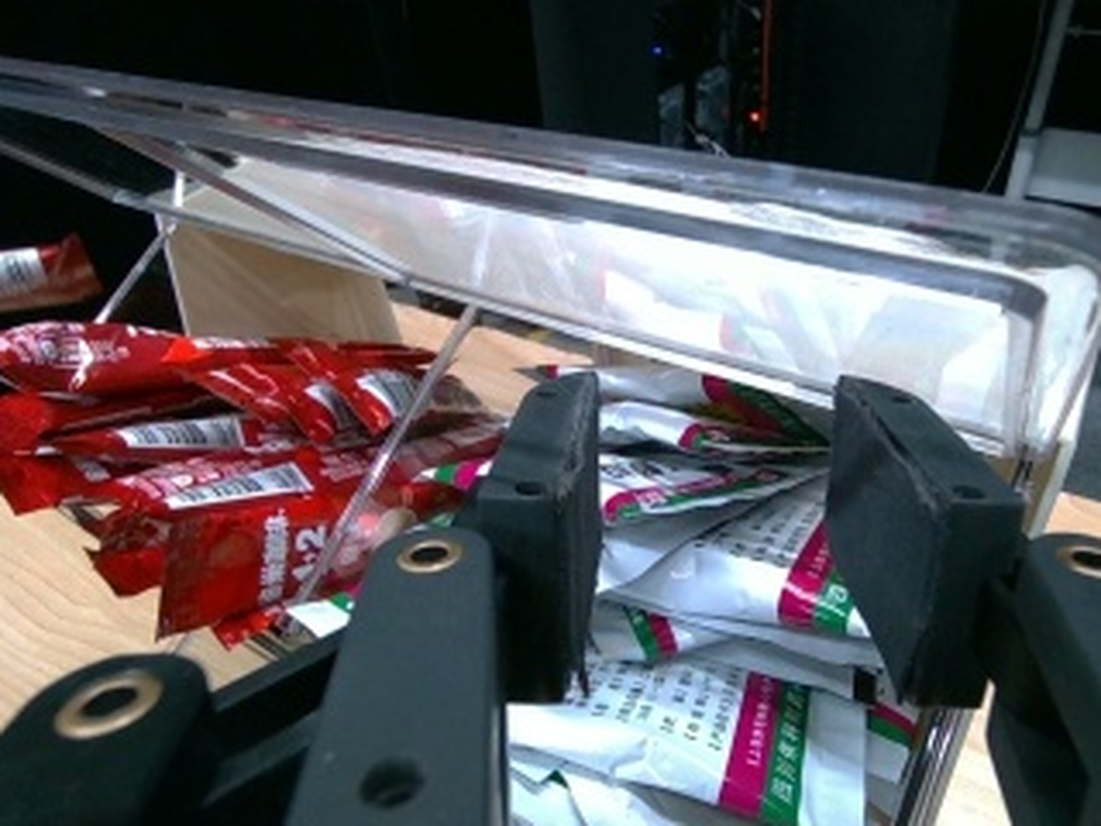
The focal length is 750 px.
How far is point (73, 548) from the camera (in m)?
0.466
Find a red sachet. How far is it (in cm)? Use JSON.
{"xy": [56, 356], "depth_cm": 18.7}
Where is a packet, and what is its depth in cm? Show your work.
Location: (36, 277)
Edges: (7, 253), (16, 307)
Size in the image = √((16 − 7)² + (307 − 253)²) = 55 px
Physical size ≈ 1.5 cm
Depth = focal length × physical size ÷ size in the image = 750 × 1.5 ÷ 55 = 20.5 cm
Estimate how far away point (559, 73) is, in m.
1.309
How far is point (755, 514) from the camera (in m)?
0.160
